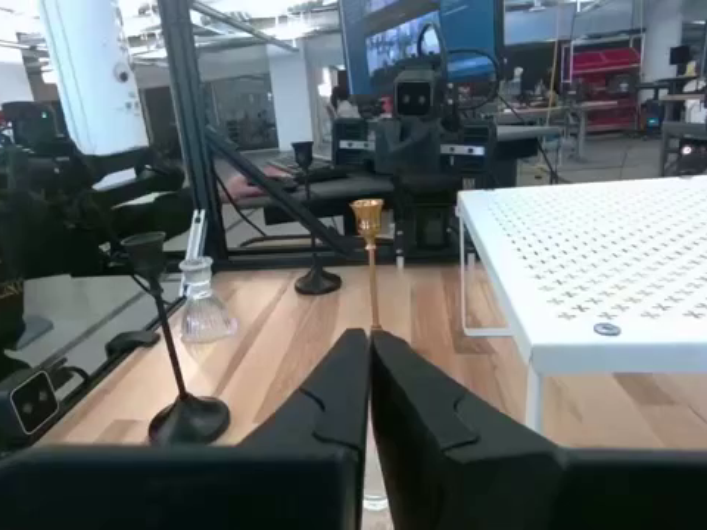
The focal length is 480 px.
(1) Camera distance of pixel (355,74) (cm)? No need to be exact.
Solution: 133 cm.
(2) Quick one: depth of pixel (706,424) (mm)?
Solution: 367 mm.
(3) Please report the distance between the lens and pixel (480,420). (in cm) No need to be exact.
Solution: 7 cm.
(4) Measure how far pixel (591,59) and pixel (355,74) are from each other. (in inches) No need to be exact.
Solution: 138 in.
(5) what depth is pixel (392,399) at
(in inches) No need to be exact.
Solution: 3 in.
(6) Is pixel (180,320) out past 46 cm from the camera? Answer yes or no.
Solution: Yes.
